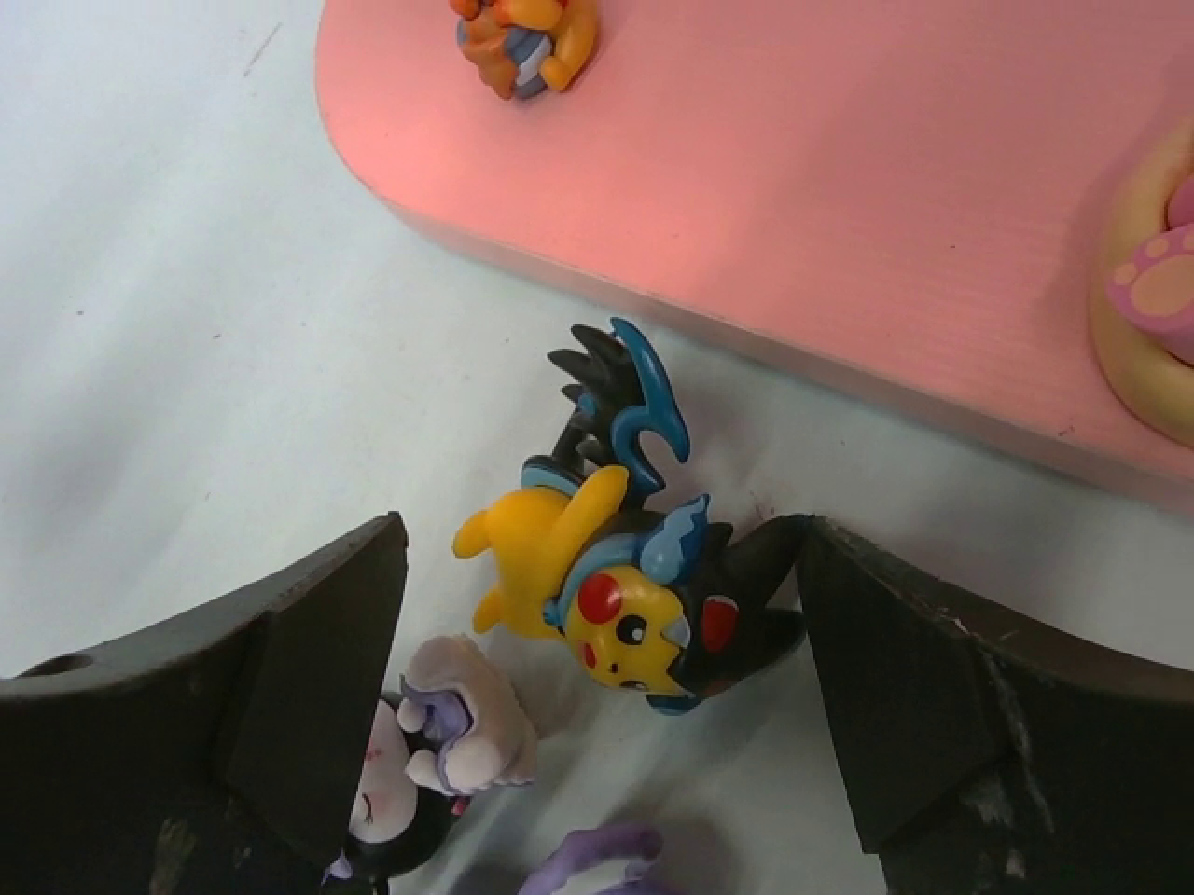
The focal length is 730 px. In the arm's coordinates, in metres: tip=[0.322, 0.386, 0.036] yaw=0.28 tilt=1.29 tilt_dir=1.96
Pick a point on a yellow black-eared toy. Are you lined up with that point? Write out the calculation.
Yellow black-eared toy: pixel (648, 592)
Going straight down, the gripper lands at: (599, 535)
Gap right in the image ≈ 0.018 m
Gap up in the image ≈ -0.017 m
Image right, in the arm's axes = (cos(yaw), sin(yaw)) = (cos(0.28), sin(0.28)) = (0.961, 0.276)
Image up, in the arm's axes = (-sin(yaw), cos(yaw)) = (-0.276, 0.961)
Move = gap right × image right + gap up × image up = 0.018 × (0.961, 0.276) + (-0.017) × (-0.276, 0.961) = (0.022, -0.011) m
Goal = tip + move = (0.322, 0.386) + (0.022, -0.011) = (0.344, 0.375) m
Distance to move = √(0.022² + (-0.011)²) = 0.025 m
Lined up (within 0.02 m)? 0.025 ≥ 0.02, so no
